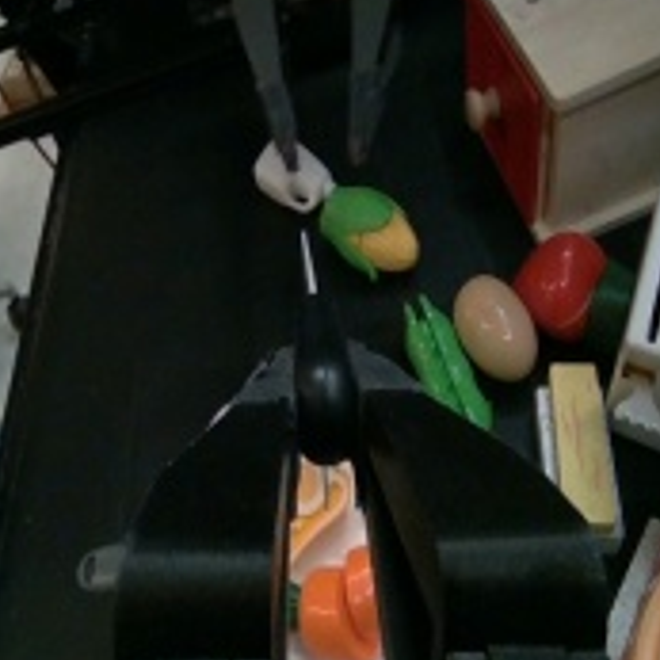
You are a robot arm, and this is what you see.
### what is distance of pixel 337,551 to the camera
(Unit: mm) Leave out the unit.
352

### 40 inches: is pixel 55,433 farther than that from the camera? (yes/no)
No

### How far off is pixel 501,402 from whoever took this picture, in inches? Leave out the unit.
16.5

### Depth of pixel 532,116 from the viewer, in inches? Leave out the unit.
16.3

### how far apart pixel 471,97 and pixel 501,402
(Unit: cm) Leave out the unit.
18.6

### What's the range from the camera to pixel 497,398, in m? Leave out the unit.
0.420

